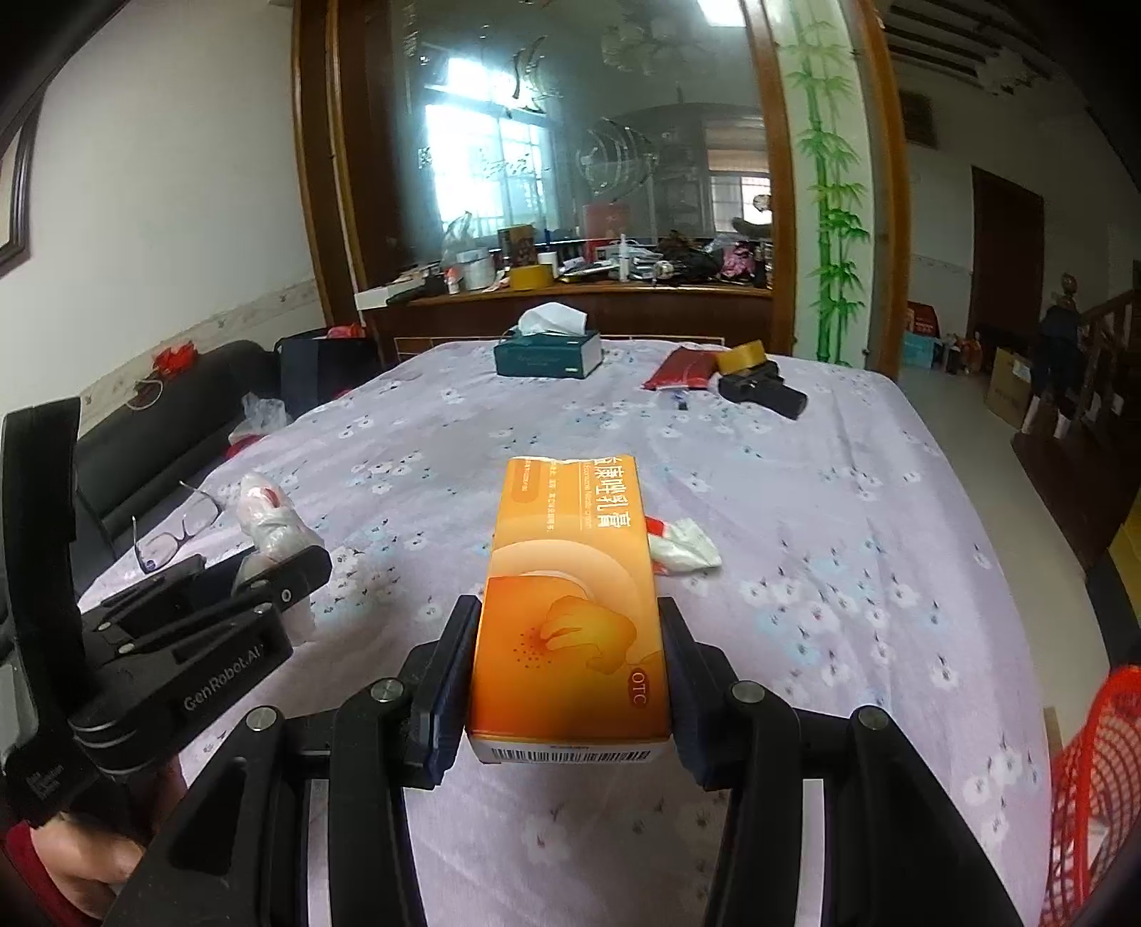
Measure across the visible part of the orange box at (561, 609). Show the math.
Physical size ≈ 4.5 cm
Opposite edges: (483, 610), (657, 609)
Size in the image = √((657 - 483)² + (610 - 609)²) = 174 px
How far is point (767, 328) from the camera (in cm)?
80.3
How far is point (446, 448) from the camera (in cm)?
47.2
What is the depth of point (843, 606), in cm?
23.0
